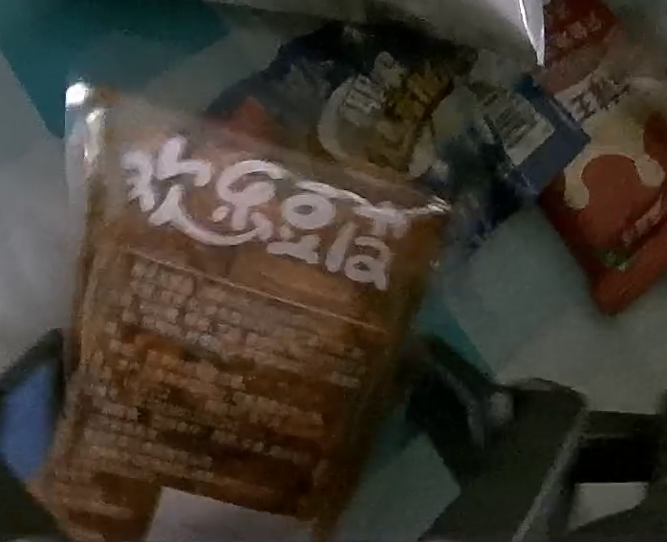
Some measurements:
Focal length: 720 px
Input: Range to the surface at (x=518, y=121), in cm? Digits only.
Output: 16.5
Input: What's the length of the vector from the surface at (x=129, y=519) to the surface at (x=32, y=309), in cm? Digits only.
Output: 5.6
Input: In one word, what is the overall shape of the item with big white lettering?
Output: Rectangular
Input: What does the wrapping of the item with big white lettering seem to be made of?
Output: It seems to be made of shiny plastic film.
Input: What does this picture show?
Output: A dim, blurry close-up shows a brown packet with large white writing in front of blue and red packets, with black gripper parts at the lower edges.
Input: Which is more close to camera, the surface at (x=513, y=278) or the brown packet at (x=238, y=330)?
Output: brown packet at (x=238, y=330)
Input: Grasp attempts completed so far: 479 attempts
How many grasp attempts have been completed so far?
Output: 479 attempts
